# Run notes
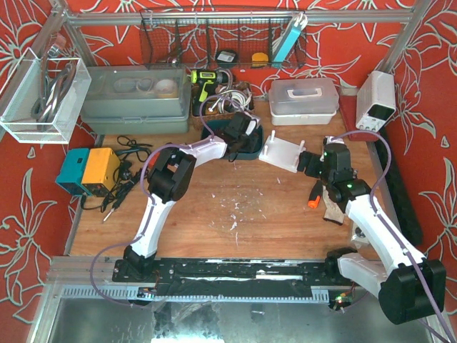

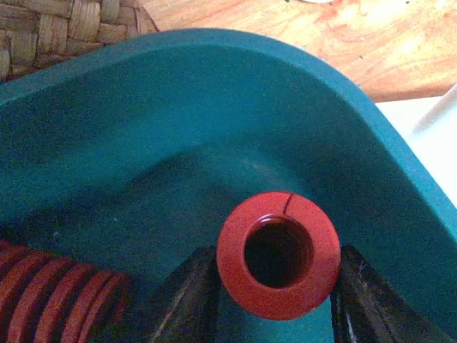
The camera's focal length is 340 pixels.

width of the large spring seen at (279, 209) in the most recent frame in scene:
2.9 cm
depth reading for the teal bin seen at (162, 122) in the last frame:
10.4 cm
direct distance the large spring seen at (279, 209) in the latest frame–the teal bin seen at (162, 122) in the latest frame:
4.7 cm
